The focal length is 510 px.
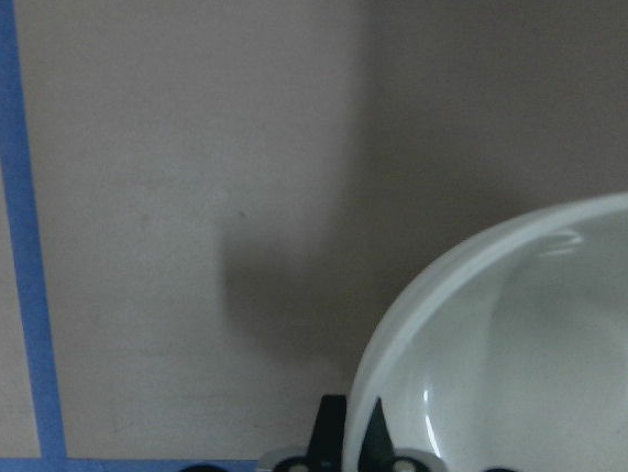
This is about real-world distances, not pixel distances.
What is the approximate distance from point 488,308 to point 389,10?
0.106 m

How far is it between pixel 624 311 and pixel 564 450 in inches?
2.22

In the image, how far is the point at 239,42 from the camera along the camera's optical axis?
16.2 cm

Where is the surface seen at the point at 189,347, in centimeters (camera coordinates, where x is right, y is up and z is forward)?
(-4.5, -4.0, 18.4)

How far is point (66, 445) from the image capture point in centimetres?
19.1

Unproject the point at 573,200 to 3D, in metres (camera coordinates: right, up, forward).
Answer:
(0.089, 0.012, 0.177)

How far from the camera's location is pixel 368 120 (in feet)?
0.553

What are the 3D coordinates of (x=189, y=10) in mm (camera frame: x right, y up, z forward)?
(-39, 70, 159)

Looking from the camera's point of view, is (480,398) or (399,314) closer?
(399,314)

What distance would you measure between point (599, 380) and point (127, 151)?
0.186 metres

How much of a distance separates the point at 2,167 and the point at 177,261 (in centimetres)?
6.5

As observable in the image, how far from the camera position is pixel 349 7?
0.527 feet

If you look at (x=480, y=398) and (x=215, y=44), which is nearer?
(x=215, y=44)

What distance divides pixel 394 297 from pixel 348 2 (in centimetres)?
9.9

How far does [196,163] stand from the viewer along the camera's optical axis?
6.68 inches

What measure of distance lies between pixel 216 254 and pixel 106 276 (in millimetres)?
39

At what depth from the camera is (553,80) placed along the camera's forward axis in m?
0.168

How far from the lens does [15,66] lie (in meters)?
0.161

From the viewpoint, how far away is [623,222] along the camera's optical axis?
161mm

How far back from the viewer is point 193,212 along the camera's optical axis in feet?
0.569
